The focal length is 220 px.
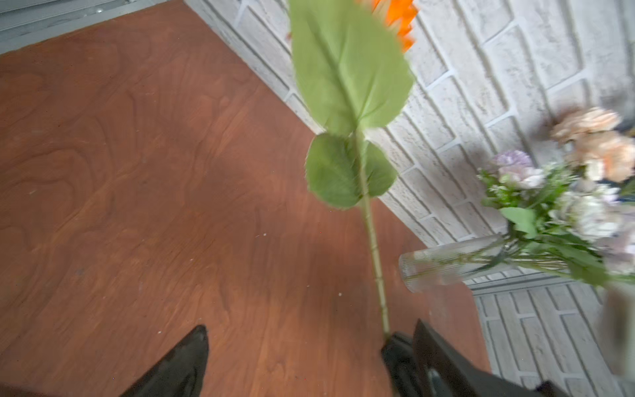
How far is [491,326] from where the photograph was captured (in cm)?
76.1

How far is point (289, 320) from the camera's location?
11.35 inches

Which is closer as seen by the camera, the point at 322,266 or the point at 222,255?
the point at 222,255

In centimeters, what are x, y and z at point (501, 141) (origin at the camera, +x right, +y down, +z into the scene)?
(39.1, -12.7, 45.8)

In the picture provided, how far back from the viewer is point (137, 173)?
235mm

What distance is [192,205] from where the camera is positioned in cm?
26.1

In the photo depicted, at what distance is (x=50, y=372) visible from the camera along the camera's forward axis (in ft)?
0.51

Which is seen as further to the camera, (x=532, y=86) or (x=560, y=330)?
(x=560, y=330)

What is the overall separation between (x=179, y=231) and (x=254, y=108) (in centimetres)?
24.6

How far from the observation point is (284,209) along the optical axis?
1.159ft

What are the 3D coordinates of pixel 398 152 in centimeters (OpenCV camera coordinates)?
(20.3, -12.0, 52.3)

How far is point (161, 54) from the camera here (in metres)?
0.31

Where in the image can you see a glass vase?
(446, 265)

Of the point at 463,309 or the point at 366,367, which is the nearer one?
the point at 366,367

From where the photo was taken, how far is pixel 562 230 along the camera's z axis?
30.5 centimetres

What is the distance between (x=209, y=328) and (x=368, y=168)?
21.3cm

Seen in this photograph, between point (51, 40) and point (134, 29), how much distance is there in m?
0.10

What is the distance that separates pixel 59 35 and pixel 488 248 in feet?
2.21
